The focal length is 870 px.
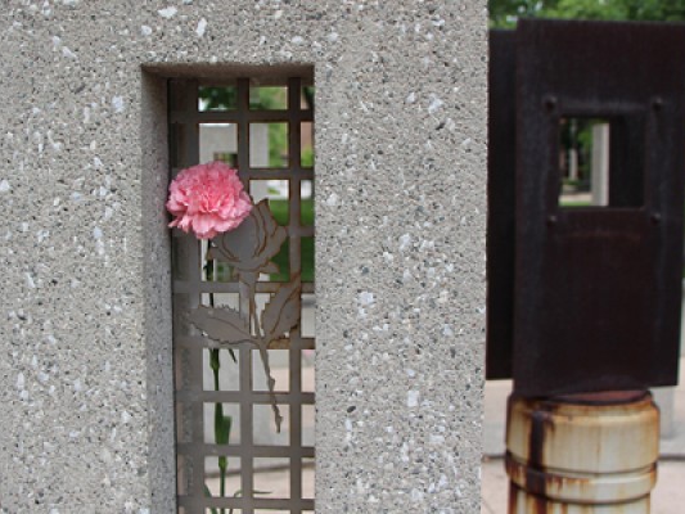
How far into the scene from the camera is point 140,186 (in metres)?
2.25

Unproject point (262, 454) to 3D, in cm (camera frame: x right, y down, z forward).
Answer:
(-24, 59, 261)

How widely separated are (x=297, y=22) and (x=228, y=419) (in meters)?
1.26

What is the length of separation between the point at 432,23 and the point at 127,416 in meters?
1.28

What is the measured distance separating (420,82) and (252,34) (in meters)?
0.44

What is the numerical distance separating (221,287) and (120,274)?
1.15 feet

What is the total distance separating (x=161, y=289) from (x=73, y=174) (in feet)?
1.32

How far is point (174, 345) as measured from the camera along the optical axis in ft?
8.42

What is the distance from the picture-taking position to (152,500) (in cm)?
234

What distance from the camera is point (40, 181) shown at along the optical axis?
2.25 m

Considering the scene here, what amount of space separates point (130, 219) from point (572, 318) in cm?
119

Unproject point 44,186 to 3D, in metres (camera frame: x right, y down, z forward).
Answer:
(-0.77, -0.18, 2.26)

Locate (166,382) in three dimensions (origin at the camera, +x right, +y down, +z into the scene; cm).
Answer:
(-50, 35, 247)

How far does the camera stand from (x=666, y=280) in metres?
2.34

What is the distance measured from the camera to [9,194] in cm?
227

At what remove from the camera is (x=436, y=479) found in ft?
7.52

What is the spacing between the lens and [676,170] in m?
2.30

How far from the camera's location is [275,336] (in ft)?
8.22
